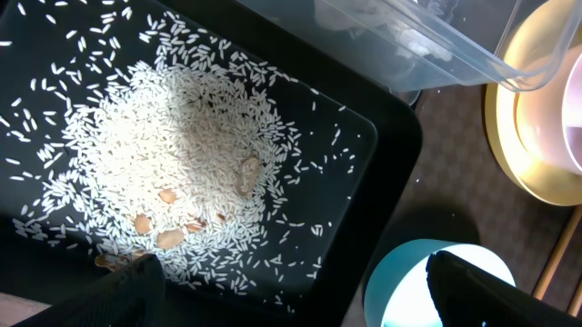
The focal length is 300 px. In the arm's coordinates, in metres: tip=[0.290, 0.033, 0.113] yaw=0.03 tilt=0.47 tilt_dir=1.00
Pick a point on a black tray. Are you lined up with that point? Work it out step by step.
Black tray: at (326, 205)
Spot straight below the gripper: (244, 199)
Error right in the image ≈ 0.062 m
Error up in the image ≈ -0.008 m
Image right, in the arm's axes = (cos(yaw), sin(yaw)) = (cos(0.03), sin(0.03)) = (1.000, 0.030)
Image up, in the arm's axes = (-sin(yaw), cos(yaw)) = (-0.030, 1.000)
Move = error right × image right + error up × image up = 0.062 × (1.000, 0.030) + (-0.008) × (-0.030, 1.000) = (0.062, -0.006) m
Target = tip + move = (0.290, 0.033) + (0.062, -0.006) = (0.352, 0.027) m
Length of the move = √(0.062² + (-0.006)²) = 0.062 m
Lined up (within 0.02 m)? 0.062 ≥ 0.02, so no
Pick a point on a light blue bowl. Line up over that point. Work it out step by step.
Light blue bowl: at (398, 305)
Spot straight below the gripper: (244, 199)
Error right in the image ≈ 0.130 m
Error up in the image ≈ -0.098 m
Image right, in the arm's axes = (cos(yaw), sin(yaw)) = (cos(0.03), sin(0.03)) = (1.000, 0.030)
Image up, in the arm's axes = (-sin(yaw), cos(yaw)) = (-0.030, 1.000)
Move = error right × image right + error up × image up = 0.130 × (1.000, 0.030) + (-0.098) × (-0.030, 1.000) = (0.133, -0.094) m
Target = tip + move = (0.290, 0.033) + (0.133, -0.094) = (0.423, -0.061) m
Length of the move = √(0.133² + (-0.094)²) = 0.163 m
Lined up before the move (within 0.02 m)? 0.163 ≥ 0.02, so no
